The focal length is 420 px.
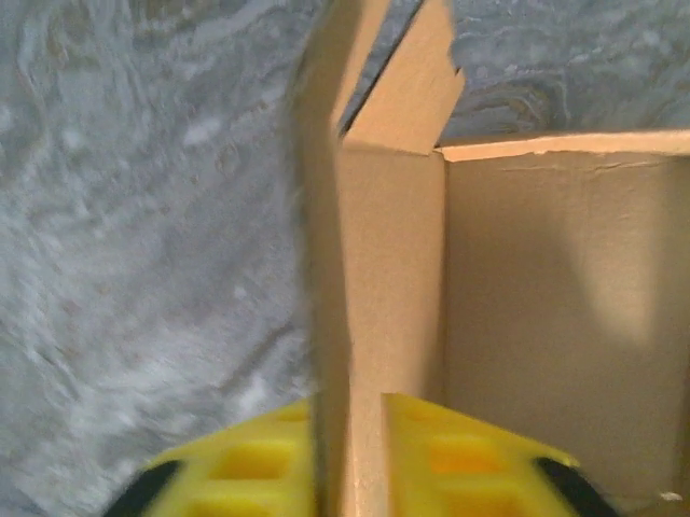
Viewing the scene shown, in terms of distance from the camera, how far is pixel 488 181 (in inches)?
9.49

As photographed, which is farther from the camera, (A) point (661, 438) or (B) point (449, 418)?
(A) point (661, 438)

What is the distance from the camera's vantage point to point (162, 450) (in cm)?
36.8

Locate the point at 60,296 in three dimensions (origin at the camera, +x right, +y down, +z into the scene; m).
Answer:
(-0.246, 0.032, 0.356)

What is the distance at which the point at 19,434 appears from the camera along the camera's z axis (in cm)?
41.7

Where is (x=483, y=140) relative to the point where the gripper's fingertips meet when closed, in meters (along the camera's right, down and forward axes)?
(0.069, -0.098, 0.131)

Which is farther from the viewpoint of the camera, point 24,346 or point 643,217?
point 24,346

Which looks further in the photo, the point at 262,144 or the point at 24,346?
the point at 24,346

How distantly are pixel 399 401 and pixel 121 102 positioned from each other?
306 millimetres

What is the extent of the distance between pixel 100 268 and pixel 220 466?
12.87 inches

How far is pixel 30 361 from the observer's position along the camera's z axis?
386 millimetres

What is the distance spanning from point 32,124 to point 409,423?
37.8 cm

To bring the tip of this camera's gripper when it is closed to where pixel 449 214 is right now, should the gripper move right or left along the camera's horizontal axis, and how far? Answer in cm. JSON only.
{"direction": "right", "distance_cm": 5.7}

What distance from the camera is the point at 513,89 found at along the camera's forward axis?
229 millimetres

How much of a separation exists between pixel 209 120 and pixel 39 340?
10.53 inches

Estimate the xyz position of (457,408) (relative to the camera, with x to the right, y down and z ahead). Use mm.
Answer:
(70, 98, 275)

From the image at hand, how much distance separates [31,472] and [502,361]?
0.47 m

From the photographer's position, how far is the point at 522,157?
0.23m

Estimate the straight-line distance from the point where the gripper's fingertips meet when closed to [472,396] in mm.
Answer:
201

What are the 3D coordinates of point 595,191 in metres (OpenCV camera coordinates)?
(0.133, -0.037, 0.227)

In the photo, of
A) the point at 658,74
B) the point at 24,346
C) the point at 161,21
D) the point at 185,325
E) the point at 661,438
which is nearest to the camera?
the point at 658,74

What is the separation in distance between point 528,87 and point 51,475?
537mm

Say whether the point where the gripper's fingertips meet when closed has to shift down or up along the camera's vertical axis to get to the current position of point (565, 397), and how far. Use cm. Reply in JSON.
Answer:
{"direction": "down", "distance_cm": 5.0}

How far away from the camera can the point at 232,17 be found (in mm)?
261

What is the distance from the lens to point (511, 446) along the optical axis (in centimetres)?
6.6

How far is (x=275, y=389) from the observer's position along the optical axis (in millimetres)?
319

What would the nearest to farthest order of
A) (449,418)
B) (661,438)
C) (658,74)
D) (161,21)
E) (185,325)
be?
(449,418)
(658,74)
(661,438)
(161,21)
(185,325)
